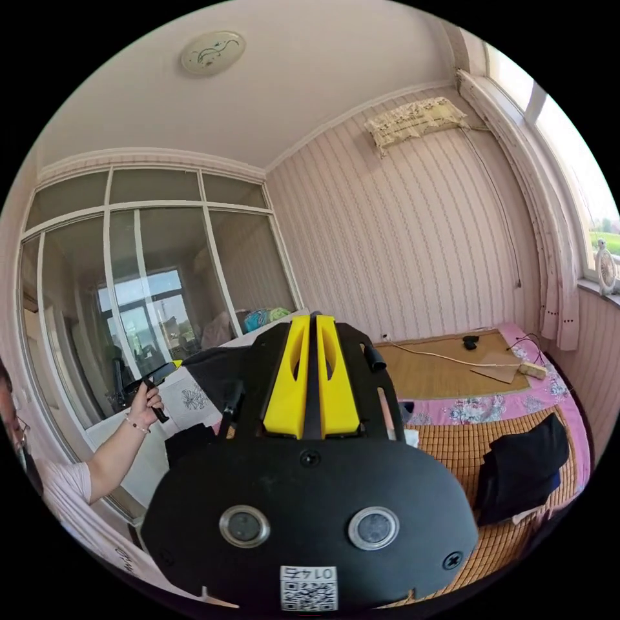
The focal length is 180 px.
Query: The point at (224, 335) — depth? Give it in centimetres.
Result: 151.1 cm.
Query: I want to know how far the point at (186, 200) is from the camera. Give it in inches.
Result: 49.9 in.
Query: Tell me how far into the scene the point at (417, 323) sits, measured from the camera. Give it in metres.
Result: 1.549 m.
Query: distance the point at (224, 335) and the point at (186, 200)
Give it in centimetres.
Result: 134.8 cm.
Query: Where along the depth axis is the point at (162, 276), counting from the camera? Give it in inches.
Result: 45.4 in.
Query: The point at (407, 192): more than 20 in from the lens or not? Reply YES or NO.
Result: YES.
